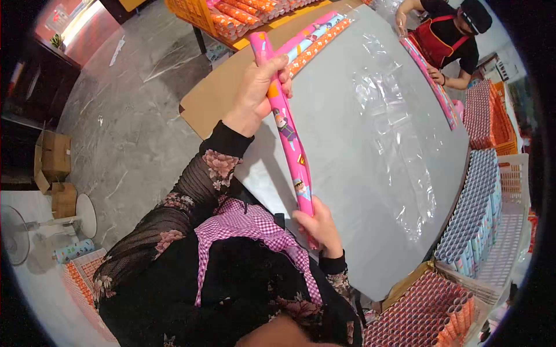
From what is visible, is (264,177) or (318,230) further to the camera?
(264,177)

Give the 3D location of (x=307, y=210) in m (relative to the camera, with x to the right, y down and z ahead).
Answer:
(0.076, 0.077, 0.351)

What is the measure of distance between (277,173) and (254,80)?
0.830 feet

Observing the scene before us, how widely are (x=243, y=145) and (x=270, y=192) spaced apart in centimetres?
17.7

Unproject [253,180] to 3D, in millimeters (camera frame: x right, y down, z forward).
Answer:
(-42, 20, 444)

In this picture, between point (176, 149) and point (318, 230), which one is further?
point (176, 149)

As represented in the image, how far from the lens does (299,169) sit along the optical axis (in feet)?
1.041

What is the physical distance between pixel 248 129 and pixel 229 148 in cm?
4.3

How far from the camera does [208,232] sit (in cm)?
23.0

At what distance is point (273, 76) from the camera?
243 millimetres

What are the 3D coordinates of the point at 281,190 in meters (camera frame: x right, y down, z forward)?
(0.029, 0.046, 0.444)

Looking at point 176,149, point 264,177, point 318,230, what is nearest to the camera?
point 318,230

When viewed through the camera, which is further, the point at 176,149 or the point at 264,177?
the point at 176,149

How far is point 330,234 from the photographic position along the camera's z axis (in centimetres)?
34.9

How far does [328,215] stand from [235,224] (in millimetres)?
195

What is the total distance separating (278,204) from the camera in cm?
44.0

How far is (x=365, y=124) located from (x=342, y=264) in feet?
1.261

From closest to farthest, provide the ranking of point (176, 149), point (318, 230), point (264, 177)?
point (318, 230) → point (264, 177) → point (176, 149)

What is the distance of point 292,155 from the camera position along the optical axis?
0.303 m

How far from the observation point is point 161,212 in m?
0.219

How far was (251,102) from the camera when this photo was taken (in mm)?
251

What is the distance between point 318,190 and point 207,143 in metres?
0.308

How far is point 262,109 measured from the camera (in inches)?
10.67
